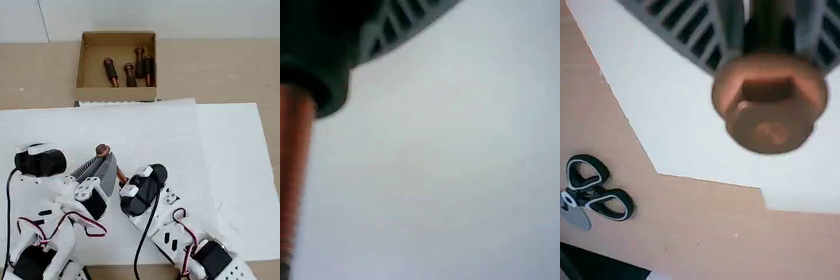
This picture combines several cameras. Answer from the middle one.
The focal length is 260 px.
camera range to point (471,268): 198 millimeters
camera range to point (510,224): 221 millimeters
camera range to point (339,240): 200 millimeters
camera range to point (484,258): 203 millimeters
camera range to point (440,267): 196 millimeters
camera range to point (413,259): 198 millimeters
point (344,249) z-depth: 197 millimeters
